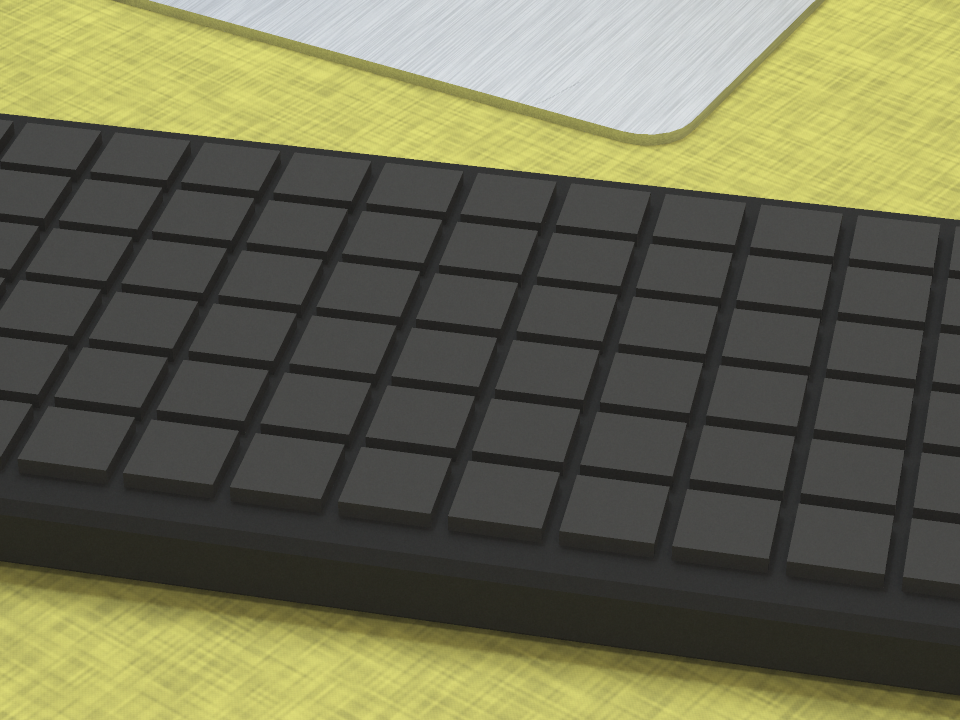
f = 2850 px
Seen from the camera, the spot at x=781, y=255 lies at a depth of 0.55 m.
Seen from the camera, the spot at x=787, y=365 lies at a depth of 0.51 m.
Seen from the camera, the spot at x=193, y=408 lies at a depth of 0.50 m.
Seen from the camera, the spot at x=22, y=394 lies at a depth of 0.51 m.
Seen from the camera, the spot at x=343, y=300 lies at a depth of 0.53 m.
